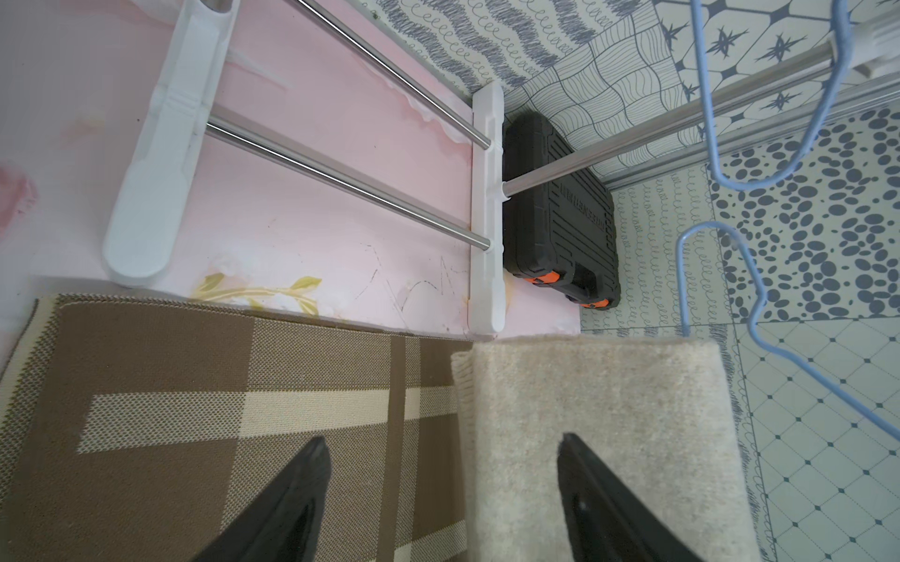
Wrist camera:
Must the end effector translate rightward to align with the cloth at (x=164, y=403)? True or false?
False.

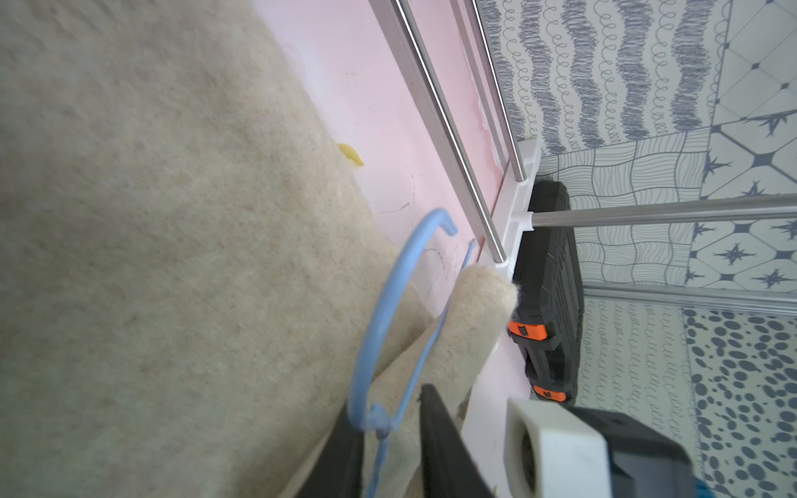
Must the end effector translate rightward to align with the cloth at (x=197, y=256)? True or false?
False.

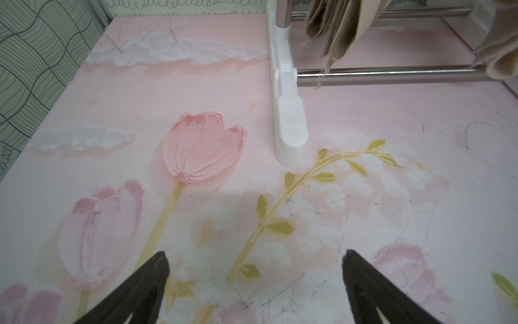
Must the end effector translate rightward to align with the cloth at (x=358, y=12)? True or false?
True.

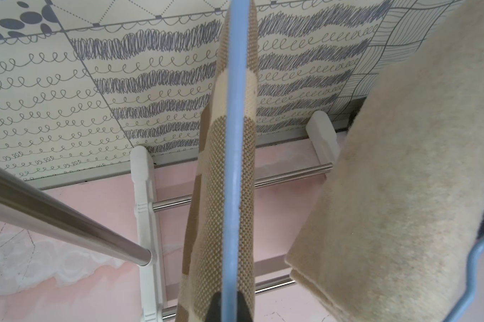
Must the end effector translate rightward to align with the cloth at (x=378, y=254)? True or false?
True.

